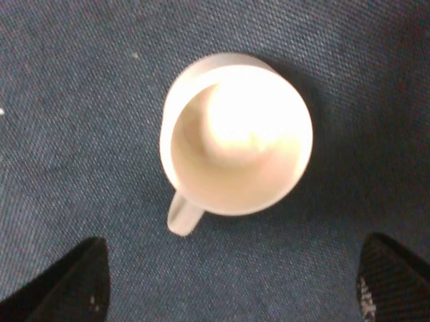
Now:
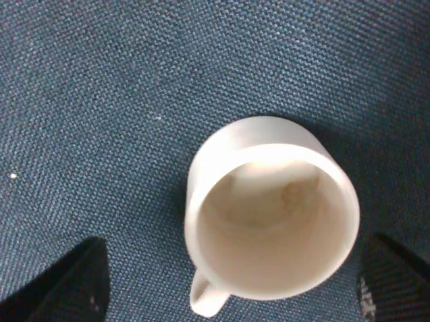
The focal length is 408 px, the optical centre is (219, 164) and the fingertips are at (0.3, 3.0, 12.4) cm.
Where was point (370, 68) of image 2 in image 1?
[324, 9]
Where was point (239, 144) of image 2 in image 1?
[206, 69]
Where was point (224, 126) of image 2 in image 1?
[195, 63]
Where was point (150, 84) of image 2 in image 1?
[126, 22]
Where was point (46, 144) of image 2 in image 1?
[31, 81]
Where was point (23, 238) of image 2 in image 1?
[11, 173]
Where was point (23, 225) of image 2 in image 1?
[10, 160]
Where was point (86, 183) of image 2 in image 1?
[69, 119]
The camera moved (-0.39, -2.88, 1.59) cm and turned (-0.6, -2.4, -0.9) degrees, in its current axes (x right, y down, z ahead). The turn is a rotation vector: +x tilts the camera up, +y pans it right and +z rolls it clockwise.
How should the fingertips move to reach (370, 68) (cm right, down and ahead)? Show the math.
In image 1: (324, 9)
Lens distortion: small
With the camera's turn undone = (324, 9) rotated by (0.6, 2.4, 0.9) degrees = (345, 4)
Parallax in y = 4 - 68 = -64 px
Pixels from centre = 4 - 164 = -160 px
Depth = (focal length × move down - pixels from centre × move ahead) / parallax = (408 × (-2.88) - (-160) × 1.59) / (-64) = (-1175.04 - (-254.4)) / (-64) = -920.64 / (-64) = 14.4 cm
Right of the camera = (x - centre x) × depth / focal length = (370 - 219) × 14.4 / 408 = 5.3 cm
Down from the camera = (y - centre y) × depth / focal length = (68 - 164) × 14.4 / 408 = -3.4 cm
From the fingertips = (right, down, depth) - fingertips = (5.3, -3.4, 14.4) - (0.3, 3.0, 12.4) = (5.0, -6.4, 2.0) cm
Between the fingers? no
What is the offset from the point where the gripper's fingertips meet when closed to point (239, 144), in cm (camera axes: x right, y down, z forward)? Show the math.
In image 1: (206, 69)
Lens distortion: small
With the camera's turn undone = (206, 69) rotated by (0.6, 2.4, 0.9) degrees = (225, 64)
Parallax in y = 64 - 144 = -80 px
Pixels from centre = 64 - 164 = -100 px
Depth = (focal length × move down - pixels from centre × move ahead) / parallax = (408 × (-2.88) - (-100) × 1.59) / (-80) = (-1175.04 - (-159)) / (-80) = -1016.04 / (-80) = 12.7 cm
Right of the camera = (x - centre x) × depth / focal length = (239 - 219) × 12.7 / 408 = 0.6 cm
Down from the camera = (y - centre y) × depth / focal length = (144 - 164) × 12.7 / 408 = -0.6 cm
From the fingertips = (right, down, depth) - fingertips = (0.6, -0.6, 12.7) - (0.3, 3.0, 12.4) = (0.3, -3.6, 0.3) cm
Between the fingers? no
